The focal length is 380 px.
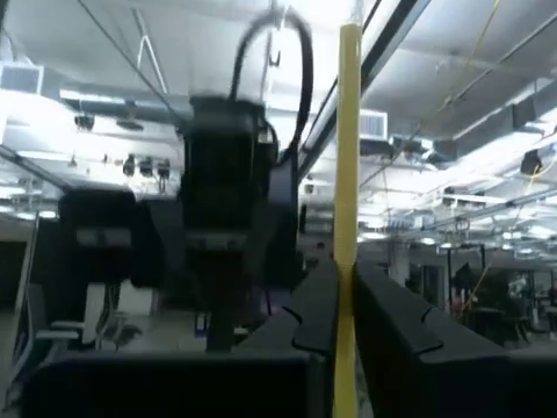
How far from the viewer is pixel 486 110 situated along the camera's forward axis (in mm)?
3459

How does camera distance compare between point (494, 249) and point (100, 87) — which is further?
point (494, 249)

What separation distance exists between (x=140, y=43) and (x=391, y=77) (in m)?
2.057

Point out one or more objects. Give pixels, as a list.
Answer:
- yellow utensil (346,174)

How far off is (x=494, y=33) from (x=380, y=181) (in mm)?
2358

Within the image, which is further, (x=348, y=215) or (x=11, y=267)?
(x=11, y=267)

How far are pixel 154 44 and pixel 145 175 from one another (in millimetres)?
1809

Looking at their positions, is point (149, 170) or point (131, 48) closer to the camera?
point (131, 48)

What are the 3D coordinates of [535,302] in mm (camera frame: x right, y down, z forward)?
(3303, 1203, 4551)

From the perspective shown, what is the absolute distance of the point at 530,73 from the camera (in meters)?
2.930

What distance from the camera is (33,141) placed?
13.266ft

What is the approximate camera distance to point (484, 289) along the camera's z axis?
4471mm

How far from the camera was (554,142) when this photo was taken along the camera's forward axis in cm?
361.6

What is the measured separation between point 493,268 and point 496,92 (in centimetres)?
256.6

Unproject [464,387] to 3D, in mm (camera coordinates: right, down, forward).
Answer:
(22, 21, 43)

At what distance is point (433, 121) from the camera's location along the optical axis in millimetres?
3713

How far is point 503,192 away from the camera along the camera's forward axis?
4.696 meters

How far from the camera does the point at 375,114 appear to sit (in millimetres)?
3545
